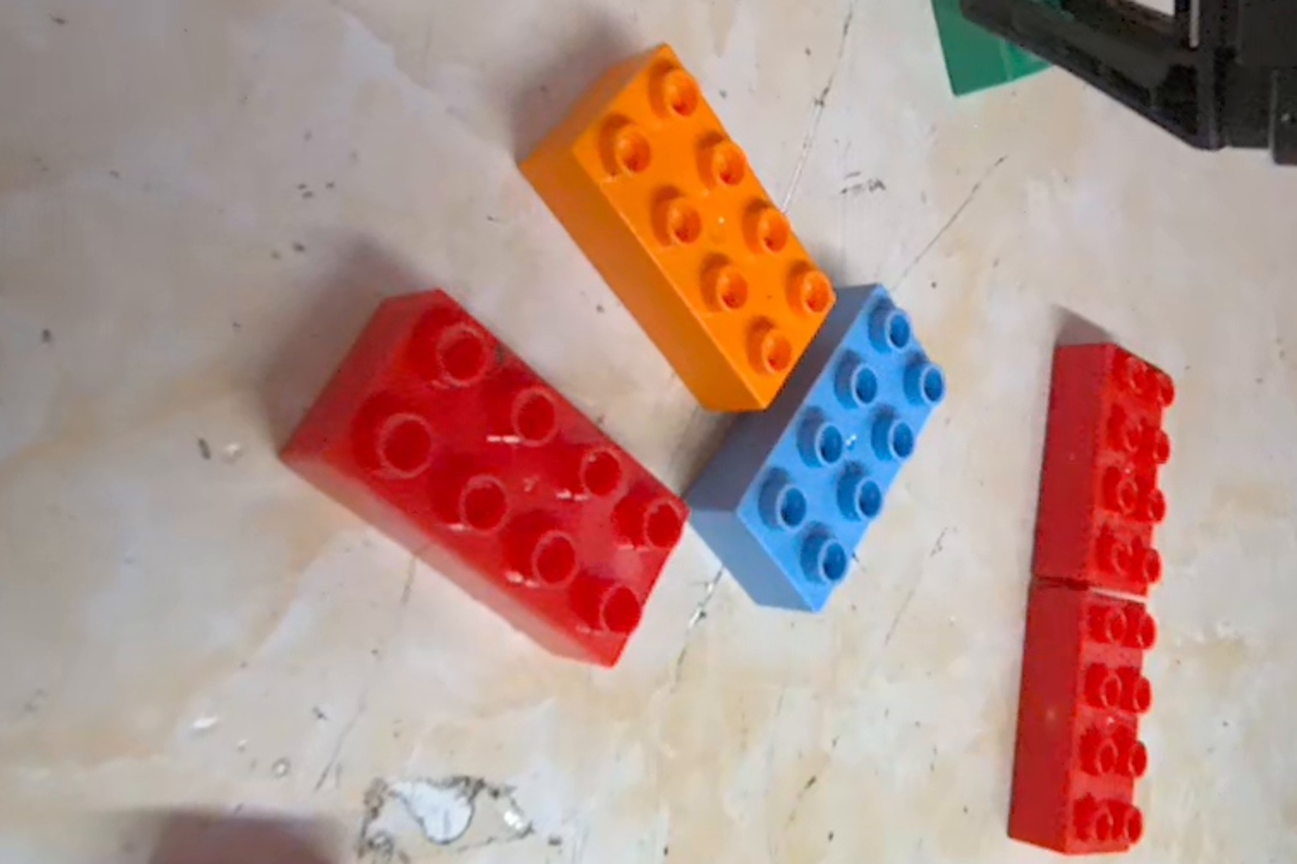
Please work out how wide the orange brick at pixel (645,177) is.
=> 3.5 centimeters.
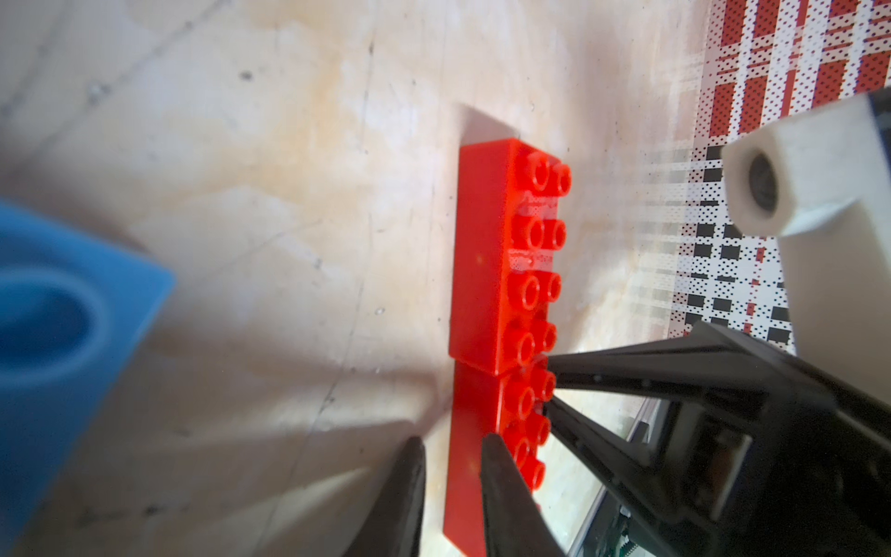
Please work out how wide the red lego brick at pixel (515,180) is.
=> 3.2 centimeters.
